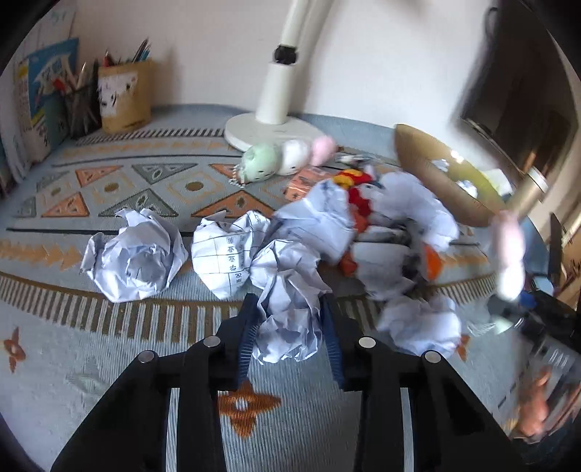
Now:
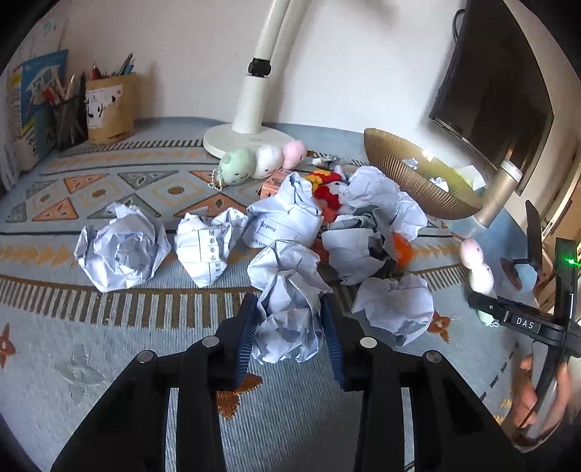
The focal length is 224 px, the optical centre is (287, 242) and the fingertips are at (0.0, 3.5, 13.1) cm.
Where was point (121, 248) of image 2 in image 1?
[132, 262]
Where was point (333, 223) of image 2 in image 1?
[364, 233]
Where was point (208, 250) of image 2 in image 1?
[226, 259]
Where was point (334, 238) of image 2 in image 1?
[364, 250]
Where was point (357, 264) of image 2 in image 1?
[388, 281]
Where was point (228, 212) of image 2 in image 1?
[248, 216]
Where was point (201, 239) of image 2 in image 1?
[218, 248]
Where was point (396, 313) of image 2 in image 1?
[422, 335]
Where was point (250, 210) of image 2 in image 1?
[276, 216]
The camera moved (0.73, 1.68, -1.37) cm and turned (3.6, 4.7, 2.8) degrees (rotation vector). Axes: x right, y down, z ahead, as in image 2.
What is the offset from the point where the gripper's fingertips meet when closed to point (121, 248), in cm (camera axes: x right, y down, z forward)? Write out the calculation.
Same point in image 1: (132, 262)
Lens distortion: too large to triangulate
Depth ≈ 9.9 cm
Right of the camera ≈ -9.3 cm
Down from the camera ≈ 0.3 cm
From the fingertips = (right, down, depth) - fingertips = (-9.3, 0.3, 9.9) - (0.0, 3.5, 13.1) = (-9.3, -3.2, -3.2) cm
If I closed now, would that point be between the fingertips? no
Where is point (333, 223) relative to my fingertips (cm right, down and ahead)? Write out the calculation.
Same point in image 1: (364, 233)
Lens distortion: small
Without the rotation = (364, 233) rotated by (-3.6, -4.7, -2.8) degrees = (344, 244)
Parallax in y = 244 - 223 = 21 px
Pixels from centre = 244 - 242 = 2 px
Depth = (focal length * move down - pixels from centre * move ahead) / parallax = (224 * 1.68 - 2 * (-1.37)) / 21 = (376.32 - (-2.74)) / 21 = 379.06 / 21 = 18.1 cm
Right of the camera = (x - centre x) * depth / focal length = (333 - 287) * 18.1 / 224 = 3.7 cm
Down from the camera = (y - centre y) * depth / focal length = (223 - 242) * 18.1 / 224 = -1.5 cm
From the fingertips = (right, down, depth) - fingertips = (3.7, -1.5, 18.1) - (0.0, 3.5, 13.1) = (3.7, -5.0, 5.0) cm
If I closed now, would that point be between the fingertips? no
